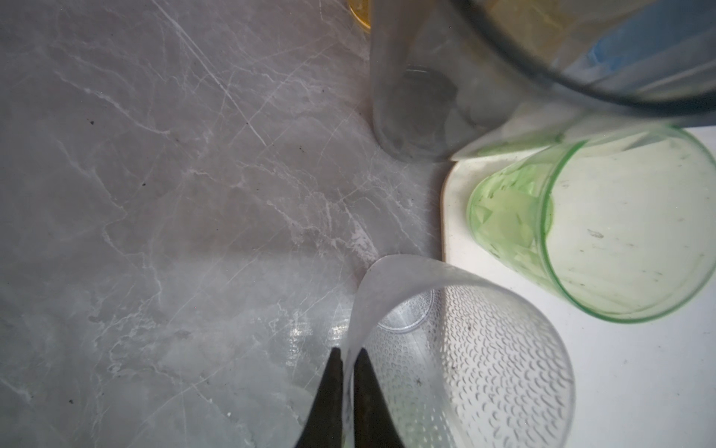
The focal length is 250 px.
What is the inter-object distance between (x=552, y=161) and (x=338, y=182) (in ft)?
0.38

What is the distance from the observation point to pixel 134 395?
0.601 ft

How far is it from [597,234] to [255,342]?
222 millimetres

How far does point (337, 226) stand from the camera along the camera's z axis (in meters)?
0.18

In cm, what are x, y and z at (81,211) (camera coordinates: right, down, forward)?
(-18.6, -0.5, 17.5)

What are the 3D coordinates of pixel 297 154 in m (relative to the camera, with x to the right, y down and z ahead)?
(-0.035, -0.042, 0.174)

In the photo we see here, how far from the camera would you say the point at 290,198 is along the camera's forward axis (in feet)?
0.57

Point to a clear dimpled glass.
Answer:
(465, 369)

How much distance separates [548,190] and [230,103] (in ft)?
0.61

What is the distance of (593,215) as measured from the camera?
0.464ft

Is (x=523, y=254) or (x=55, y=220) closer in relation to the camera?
(x=523, y=254)

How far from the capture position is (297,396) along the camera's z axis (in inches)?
7.25

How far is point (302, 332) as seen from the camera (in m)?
0.18

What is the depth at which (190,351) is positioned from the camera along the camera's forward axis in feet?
0.60

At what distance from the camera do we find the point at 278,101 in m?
0.17

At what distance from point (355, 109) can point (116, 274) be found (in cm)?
20.0

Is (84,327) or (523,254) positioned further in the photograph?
(84,327)
